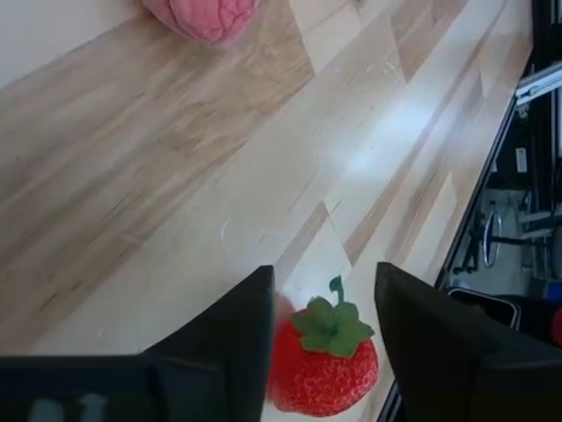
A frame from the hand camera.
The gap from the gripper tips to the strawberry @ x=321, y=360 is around 3.3cm.
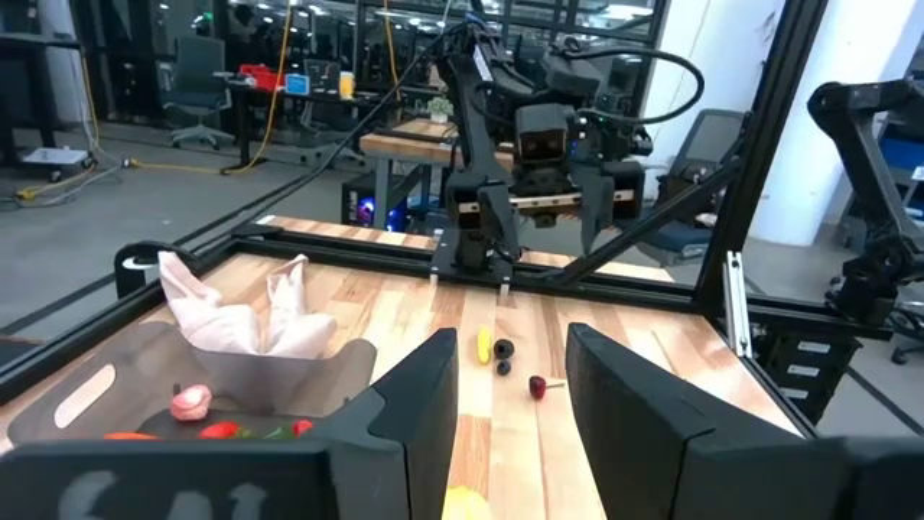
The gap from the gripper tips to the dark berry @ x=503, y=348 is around 43.3cm.
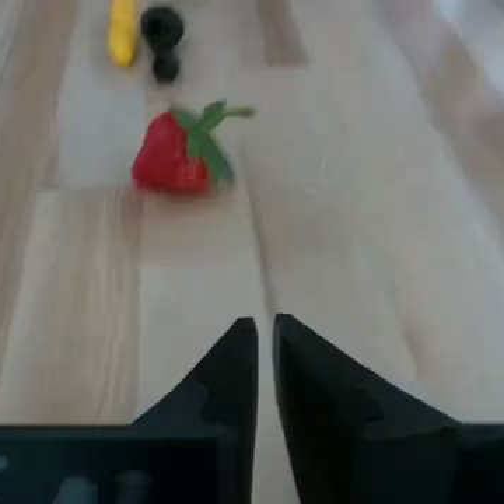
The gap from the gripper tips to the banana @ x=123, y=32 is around 21.0cm.
